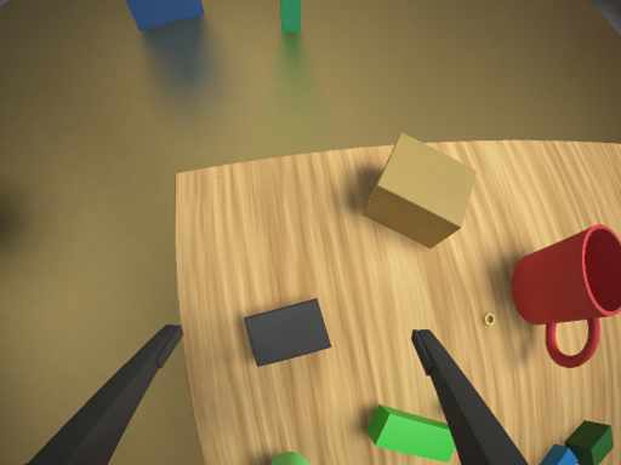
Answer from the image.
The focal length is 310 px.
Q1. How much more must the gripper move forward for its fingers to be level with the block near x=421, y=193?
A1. About 8.9 cm, forward only.

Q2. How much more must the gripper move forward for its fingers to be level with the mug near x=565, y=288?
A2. About 4.7 cm, forward only.

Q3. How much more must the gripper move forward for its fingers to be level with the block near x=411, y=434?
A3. About 2.3 cm, forward only.

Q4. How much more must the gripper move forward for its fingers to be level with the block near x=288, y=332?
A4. About 6.3 cm, forward only.

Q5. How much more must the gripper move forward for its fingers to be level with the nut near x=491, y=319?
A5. About 9.1 cm, forward only.

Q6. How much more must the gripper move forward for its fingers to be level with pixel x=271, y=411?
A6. About 5.0 cm, forward only.

